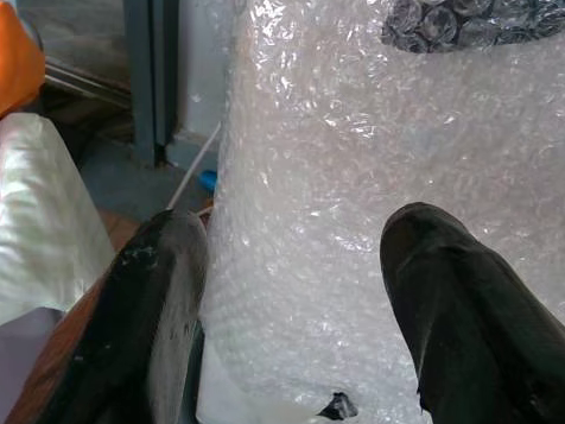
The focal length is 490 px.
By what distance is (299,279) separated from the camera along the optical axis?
24.3 centimetres

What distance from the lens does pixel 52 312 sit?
298 millimetres

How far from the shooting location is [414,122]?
17.1 centimetres

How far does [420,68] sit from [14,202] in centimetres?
22.3

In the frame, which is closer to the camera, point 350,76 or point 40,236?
point 350,76

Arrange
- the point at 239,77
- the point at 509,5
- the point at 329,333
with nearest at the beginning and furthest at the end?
the point at 509,5
the point at 239,77
the point at 329,333

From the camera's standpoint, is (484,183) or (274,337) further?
(274,337)

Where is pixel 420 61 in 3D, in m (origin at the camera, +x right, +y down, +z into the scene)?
(0.046, -0.050, 0.158)

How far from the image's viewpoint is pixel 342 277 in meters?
0.227

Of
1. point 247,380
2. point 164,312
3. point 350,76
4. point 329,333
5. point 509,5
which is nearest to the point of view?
point 164,312

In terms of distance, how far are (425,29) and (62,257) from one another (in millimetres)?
226

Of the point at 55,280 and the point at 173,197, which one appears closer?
the point at 55,280

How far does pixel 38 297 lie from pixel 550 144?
0.819 ft

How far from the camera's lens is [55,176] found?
11.30 inches

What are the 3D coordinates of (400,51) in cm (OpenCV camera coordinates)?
(3.9, -5.3, 15.9)

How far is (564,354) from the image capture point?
61mm

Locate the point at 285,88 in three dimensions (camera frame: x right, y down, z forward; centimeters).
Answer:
(0.1, -4.9, 19.1)

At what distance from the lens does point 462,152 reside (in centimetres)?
17.2

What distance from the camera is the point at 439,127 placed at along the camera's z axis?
169mm

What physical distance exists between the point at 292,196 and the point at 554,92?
0.108m

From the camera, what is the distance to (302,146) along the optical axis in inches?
7.84

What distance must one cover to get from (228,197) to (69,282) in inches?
4.33
